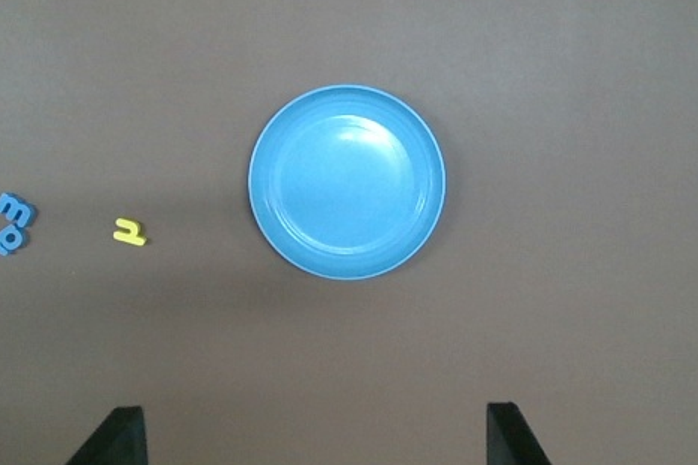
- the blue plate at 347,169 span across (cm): 19.8
